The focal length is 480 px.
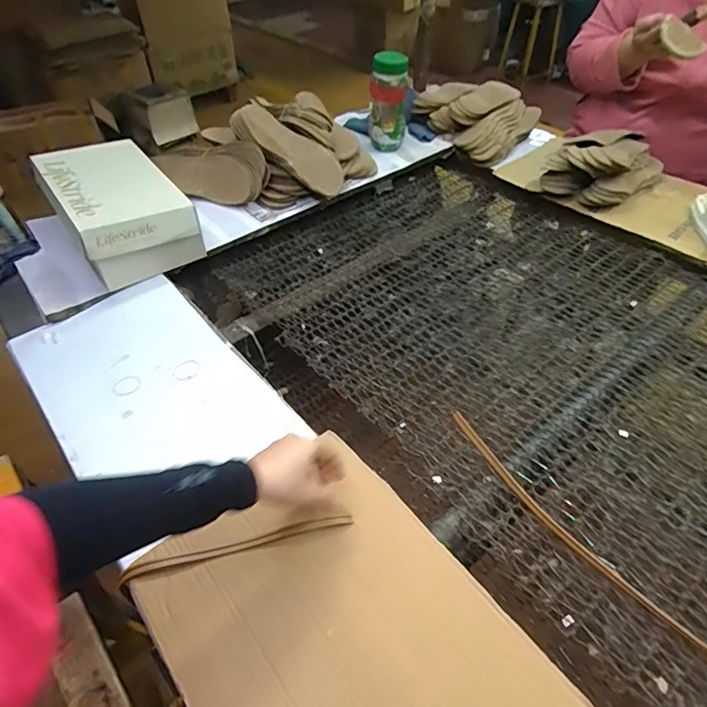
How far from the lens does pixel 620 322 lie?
2.686 feet

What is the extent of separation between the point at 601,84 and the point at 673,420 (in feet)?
2.81

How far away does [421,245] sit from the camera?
1.01 metres

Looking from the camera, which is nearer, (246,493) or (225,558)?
(246,493)

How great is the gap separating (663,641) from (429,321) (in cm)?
53.2

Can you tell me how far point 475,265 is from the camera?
0.96 m

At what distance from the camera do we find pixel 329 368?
77.3 cm

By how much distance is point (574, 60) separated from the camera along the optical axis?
46.35 inches

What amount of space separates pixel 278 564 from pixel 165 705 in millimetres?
755

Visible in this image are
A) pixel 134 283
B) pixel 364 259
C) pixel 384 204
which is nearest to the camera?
pixel 134 283

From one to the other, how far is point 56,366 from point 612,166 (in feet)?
3.63

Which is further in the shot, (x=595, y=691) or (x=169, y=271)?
(x=169, y=271)

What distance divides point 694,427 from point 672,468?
86 mm

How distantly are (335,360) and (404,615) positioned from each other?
39.9 cm

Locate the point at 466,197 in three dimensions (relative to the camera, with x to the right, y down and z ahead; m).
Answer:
(0.268, -0.372, 1.146)

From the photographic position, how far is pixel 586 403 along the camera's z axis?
2.323 feet

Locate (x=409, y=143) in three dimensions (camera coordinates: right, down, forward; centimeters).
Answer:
(14.0, -52.4, 120.4)

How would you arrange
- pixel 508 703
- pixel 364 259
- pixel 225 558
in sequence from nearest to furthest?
pixel 508 703, pixel 225 558, pixel 364 259

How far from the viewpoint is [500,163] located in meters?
1.18

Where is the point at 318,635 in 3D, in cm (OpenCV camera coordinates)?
(-3.5, 28.4, 48.5)

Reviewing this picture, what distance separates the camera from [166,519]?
1.290 feet

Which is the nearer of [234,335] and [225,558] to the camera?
[225,558]

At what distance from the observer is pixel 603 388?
0.73 meters
